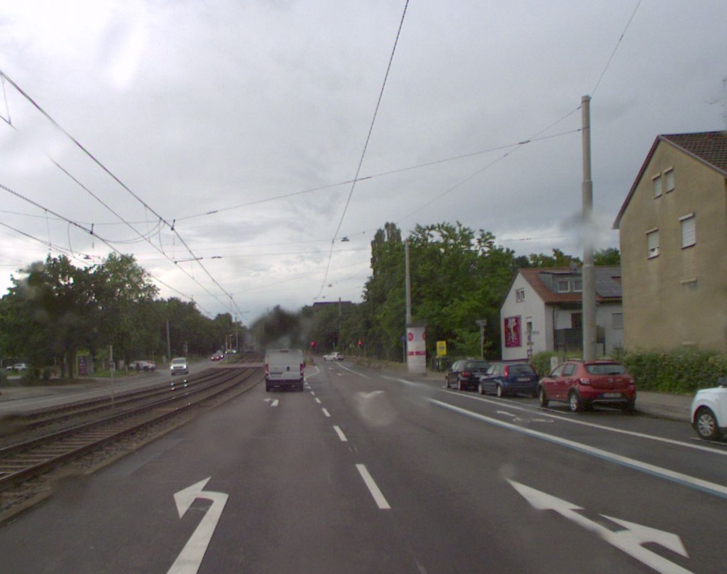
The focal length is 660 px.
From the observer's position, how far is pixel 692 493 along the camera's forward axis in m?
8.01

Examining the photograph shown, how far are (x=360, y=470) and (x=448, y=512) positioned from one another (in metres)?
2.83

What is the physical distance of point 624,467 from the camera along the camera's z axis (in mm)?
10002

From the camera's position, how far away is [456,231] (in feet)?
233

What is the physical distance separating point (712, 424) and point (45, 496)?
1232cm

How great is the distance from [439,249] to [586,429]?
170ft

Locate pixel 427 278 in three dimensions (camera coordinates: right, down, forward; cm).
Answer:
(589, -63, 6917)

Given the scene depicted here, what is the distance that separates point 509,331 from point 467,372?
29387 millimetres

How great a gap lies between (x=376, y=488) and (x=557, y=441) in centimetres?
609

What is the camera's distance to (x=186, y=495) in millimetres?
7354

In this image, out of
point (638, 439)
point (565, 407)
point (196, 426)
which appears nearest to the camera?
point (638, 439)

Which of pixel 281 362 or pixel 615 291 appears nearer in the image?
pixel 281 362

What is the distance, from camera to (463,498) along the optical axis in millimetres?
7530

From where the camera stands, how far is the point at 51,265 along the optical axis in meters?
58.7

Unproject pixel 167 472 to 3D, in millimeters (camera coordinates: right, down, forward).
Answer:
(-2853, 2633, 8965)

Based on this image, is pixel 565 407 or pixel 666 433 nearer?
pixel 666 433

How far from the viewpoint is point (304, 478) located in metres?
8.64

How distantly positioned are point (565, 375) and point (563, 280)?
35.9 meters

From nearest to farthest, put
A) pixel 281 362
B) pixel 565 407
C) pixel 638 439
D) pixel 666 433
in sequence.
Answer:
pixel 638 439 → pixel 666 433 → pixel 565 407 → pixel 281 362

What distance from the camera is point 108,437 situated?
14.4m

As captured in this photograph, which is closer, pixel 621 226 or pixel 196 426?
pixel 196 426

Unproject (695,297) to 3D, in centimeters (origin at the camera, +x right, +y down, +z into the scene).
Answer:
(1412, 69, 3182)

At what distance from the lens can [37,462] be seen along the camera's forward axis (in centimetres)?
1028
